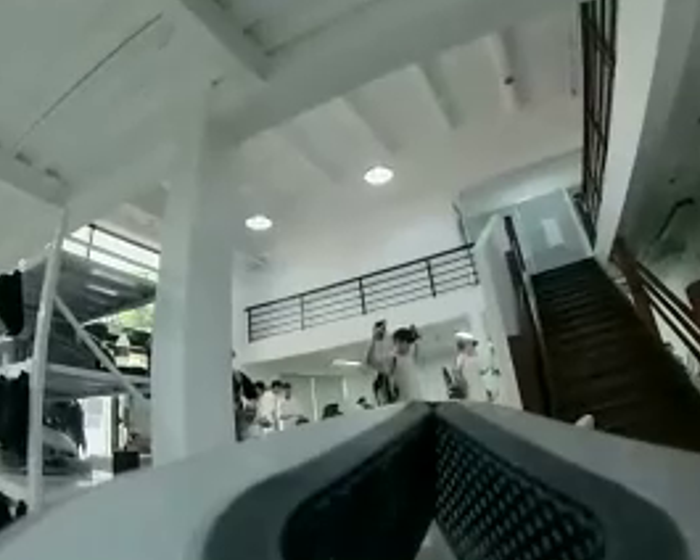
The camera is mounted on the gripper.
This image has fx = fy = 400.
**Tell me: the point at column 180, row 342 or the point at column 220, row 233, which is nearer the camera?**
the point at column 180, row 342

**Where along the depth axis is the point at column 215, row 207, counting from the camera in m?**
roughly 1.79 m

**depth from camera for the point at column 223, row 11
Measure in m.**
roughly 1.50 m

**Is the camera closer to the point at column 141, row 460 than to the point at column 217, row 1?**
no

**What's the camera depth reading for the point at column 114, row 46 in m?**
roughly 1.63 m

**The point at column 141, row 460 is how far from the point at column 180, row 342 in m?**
roughly 0.69 m

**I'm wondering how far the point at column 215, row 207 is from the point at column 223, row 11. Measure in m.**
roughly 0.88 m

